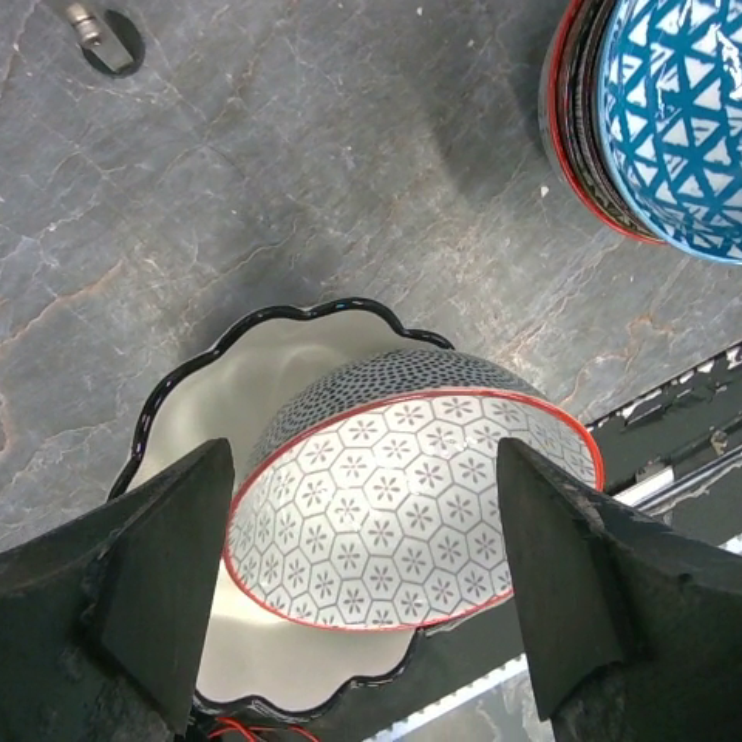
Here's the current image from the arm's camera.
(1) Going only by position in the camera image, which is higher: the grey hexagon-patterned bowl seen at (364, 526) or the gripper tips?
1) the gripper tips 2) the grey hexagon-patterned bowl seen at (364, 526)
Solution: 1
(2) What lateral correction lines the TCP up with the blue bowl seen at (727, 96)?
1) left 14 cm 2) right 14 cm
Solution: 2
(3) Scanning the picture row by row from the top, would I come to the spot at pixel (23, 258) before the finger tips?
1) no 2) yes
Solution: 2
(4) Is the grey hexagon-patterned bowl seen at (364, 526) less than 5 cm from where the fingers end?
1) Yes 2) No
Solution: 2
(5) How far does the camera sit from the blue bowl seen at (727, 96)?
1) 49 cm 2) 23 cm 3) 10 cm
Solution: 2
